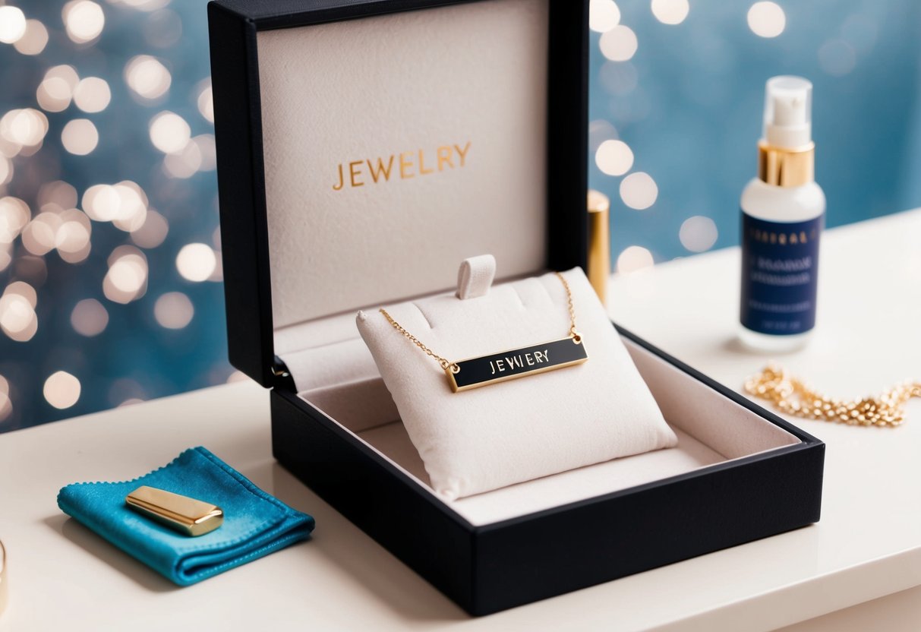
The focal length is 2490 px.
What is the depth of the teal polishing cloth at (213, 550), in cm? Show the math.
Opposite edges: (58, 494), (314, 526)
Actual size ≈ 7.1 cm
Apparent size = √((314 - 58)² + (526 - 494)²) = 258 px
Depth = focal length · actual size / apparent size = 2490 · 7.1 / 258 = 68.5 cm
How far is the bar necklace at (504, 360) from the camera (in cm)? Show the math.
Opposite edges: (393, 328), (571, 291)
Actual size ≈ 5.1 cm
Apparent size = √((571 - 393)² + (328 - 291)²) = 182 px
Depth = focal length · actual size / apparent size = 2490 · 5.1 / 182 = 69.8 cm
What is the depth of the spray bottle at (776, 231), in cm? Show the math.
Opposite edges: (781, 76), (781, 351)
Actual size ≈ 8.6 cm
Apparent size = 351 - 76 = 275 px
Depth = focal length · actual size / apparent size = 2490 · 8.6 / 275 = 77.9 cm
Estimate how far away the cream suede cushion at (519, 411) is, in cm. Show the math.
Opposite edges: (466, 259), (565, 472)
Actual size ≈ 6.5 cm
Apparent size = √((565 - 466)² + (472 - 259)²) = 235 px
Depth = focal length · actual size / apparent size = 2490 · 6.5 / 235 = 68.9 cm
